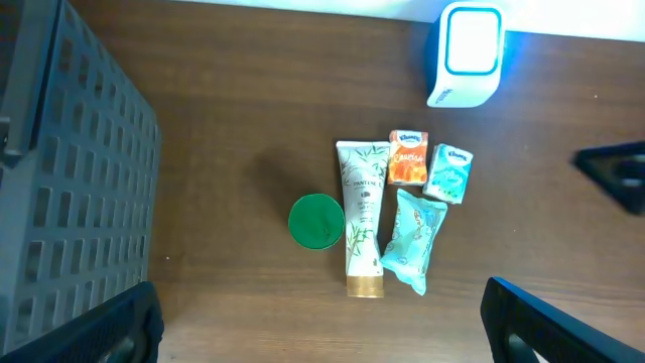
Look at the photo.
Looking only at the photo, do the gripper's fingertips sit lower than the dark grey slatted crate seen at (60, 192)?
yes
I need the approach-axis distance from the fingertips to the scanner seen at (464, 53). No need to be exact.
40 cm
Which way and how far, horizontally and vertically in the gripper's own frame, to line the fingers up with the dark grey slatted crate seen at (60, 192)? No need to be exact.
left: 20 cm, then down: 4 cm
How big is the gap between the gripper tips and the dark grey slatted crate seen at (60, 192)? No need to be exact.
25 cm
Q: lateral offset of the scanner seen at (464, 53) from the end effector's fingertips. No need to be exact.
right: 19 cm
